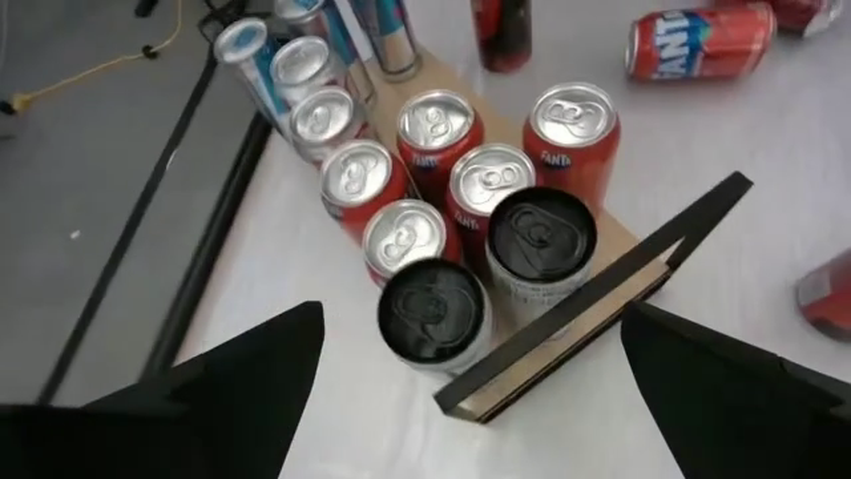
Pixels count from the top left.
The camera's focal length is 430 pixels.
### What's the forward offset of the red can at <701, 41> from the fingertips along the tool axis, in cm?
About 36 cm, forward only.

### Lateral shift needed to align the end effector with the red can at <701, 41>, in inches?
Around 10 in right.

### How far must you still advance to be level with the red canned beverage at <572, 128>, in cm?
18 cm or so.

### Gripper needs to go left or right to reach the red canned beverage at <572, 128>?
Right, that's it.

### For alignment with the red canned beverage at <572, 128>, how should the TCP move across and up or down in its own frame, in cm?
It's 8 cm right and 3 cm up.

